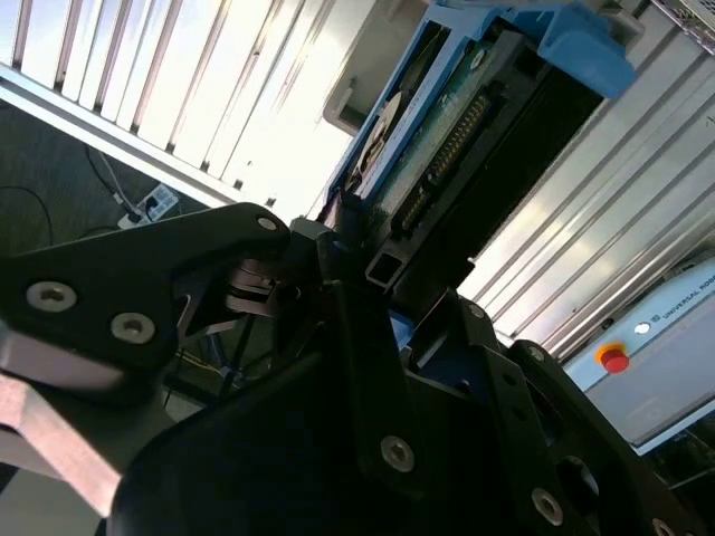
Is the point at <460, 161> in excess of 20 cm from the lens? nope
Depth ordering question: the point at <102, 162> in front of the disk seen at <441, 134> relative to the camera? nope
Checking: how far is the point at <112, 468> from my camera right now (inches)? 2.4
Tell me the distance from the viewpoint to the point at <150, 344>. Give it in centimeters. 6.9
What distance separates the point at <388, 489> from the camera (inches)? 2.5
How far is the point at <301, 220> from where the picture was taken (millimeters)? 131
